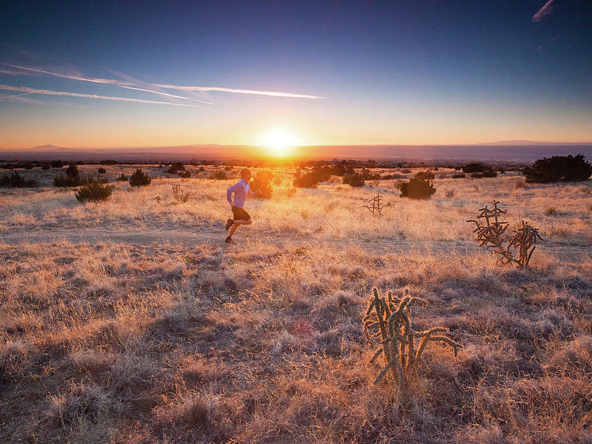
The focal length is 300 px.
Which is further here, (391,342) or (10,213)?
(10,213)

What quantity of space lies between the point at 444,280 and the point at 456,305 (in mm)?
1102

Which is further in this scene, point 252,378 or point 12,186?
point 12,186

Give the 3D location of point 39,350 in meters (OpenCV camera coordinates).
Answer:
(-3.34, 1.67, 3.82)

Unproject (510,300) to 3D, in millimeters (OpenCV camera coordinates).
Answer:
(3704, 1362, 5311)

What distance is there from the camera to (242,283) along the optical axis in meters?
6.23

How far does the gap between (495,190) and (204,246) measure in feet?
85.4

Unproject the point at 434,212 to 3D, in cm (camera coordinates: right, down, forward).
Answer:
(676, -49, 1493)

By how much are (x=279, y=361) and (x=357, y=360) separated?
96cm

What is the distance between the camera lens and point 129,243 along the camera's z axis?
30.8 feet

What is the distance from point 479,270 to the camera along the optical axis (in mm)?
6445

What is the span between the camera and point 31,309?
16.2ft

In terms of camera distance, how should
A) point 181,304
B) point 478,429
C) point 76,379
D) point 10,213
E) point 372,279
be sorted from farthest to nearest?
point 10,213, point 372,279, point 181,304, point 76,379, point 478,429

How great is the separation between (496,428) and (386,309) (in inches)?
50.1

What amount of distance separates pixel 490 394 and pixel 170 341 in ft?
12.8

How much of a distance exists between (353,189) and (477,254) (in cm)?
1919

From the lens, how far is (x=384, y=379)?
133 inches

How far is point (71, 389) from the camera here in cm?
314

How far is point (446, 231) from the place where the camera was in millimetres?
10483

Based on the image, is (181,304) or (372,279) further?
(372,279)

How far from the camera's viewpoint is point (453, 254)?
7.87 metres

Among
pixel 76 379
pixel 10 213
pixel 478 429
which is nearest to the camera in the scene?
pixel 478 429

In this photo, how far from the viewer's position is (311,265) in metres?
7.20
